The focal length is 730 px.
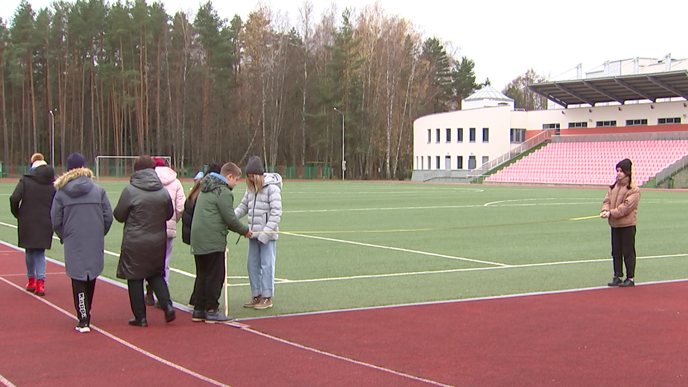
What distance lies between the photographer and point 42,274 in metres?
10.0

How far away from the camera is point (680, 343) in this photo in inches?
285

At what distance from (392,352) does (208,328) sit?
7.23 ft

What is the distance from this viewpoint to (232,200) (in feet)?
28.4

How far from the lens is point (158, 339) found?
740cm

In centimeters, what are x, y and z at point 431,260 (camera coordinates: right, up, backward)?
(170, -130, -1413)

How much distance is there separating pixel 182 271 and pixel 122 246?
15.2 feet

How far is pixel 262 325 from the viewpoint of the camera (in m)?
8.10

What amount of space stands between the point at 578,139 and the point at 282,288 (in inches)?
2656

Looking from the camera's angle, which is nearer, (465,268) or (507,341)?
(507,341)

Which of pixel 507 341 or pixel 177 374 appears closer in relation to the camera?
pixel 177 374

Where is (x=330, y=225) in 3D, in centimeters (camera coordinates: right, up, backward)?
(-42, -99, -2252)

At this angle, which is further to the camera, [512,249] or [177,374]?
[512,249]

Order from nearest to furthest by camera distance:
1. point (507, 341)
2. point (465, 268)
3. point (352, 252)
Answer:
point (507, 341) < point (465, 268) < point (352, 252)

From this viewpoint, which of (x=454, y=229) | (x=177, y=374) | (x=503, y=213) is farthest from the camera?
(x=503, y=213)

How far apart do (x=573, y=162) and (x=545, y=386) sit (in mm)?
64975

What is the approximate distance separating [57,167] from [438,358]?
3077 inches

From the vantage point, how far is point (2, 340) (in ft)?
24.1

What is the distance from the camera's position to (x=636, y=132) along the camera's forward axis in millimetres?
69250

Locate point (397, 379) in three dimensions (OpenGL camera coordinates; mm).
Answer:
(446, -1544, -6059)

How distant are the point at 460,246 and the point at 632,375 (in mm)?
10343

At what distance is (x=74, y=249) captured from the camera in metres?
7.90

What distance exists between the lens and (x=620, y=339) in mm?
7438
